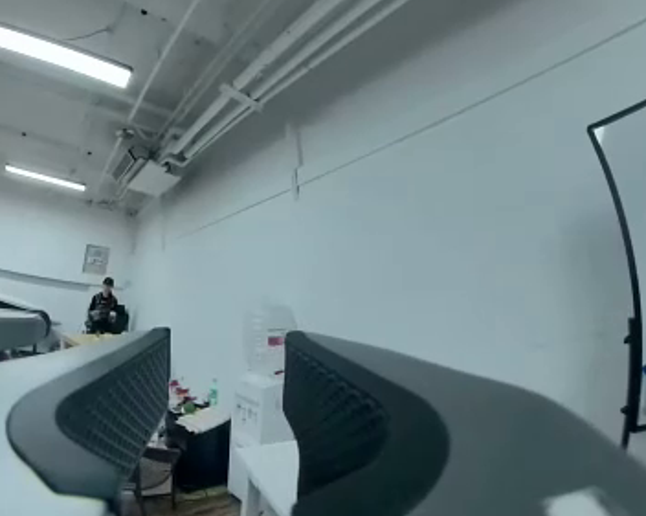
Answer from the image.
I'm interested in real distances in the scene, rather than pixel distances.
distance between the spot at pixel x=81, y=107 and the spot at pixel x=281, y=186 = 8.5 feet.
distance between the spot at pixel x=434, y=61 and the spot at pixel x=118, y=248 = 17.9 feet.
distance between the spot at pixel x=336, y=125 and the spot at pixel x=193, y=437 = 7.3 feet.
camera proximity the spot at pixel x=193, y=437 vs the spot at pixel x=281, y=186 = The spot at pixel x=193, y=437.
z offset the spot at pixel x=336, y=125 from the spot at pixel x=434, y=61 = 1.4 feet.
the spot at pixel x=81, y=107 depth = 6.6 feet.
